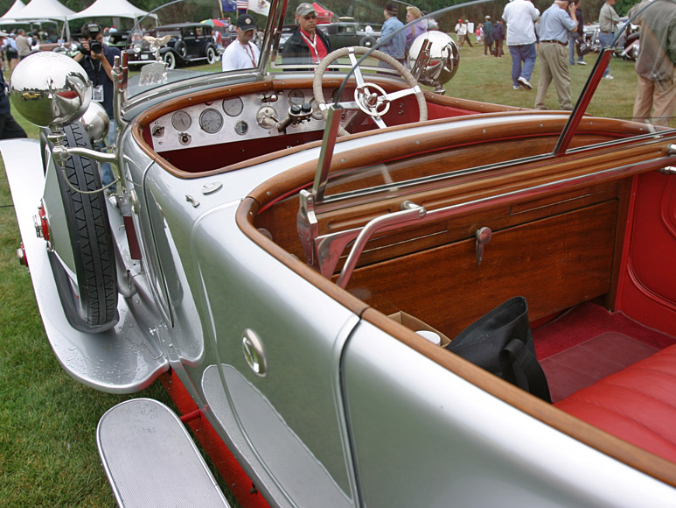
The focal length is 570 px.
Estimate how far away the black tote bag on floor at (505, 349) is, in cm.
117.3
